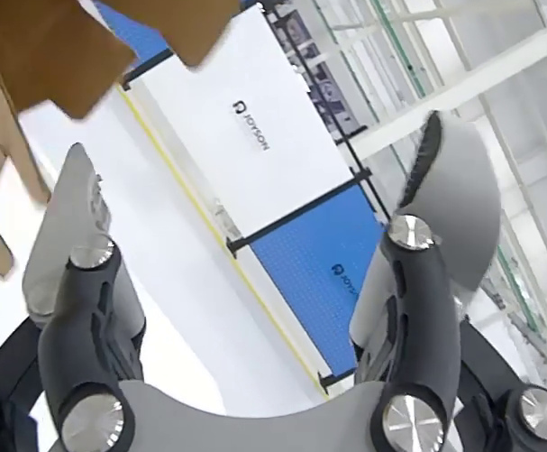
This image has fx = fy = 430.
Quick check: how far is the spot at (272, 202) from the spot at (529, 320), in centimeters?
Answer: Approximately 442.8 cm.
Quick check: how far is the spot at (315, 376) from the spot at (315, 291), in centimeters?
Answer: Approximately 68.9 cm.
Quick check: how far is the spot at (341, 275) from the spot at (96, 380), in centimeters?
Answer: Approximately 314.1 cm.
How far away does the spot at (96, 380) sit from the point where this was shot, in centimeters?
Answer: Approximately 7.5 cm.
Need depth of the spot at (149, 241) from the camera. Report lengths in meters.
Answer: Approximately 2.149 m.
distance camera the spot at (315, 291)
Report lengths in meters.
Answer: Approximately 3.230 m.
